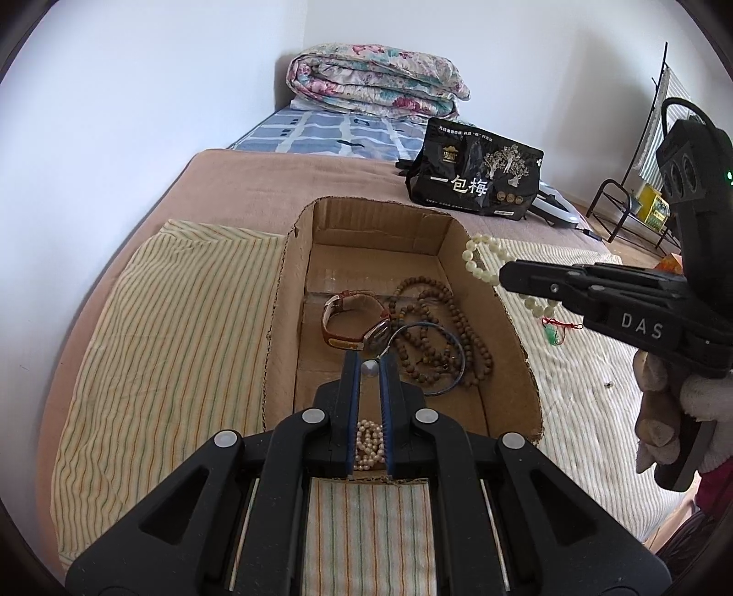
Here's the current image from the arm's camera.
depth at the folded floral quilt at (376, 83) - 89.9cm.
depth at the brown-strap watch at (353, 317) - 25.8cm.
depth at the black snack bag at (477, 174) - 42.2cm.
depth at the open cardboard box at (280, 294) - 19.0cm.
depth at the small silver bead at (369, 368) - 13.1cm.
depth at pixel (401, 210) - 30.5cm.
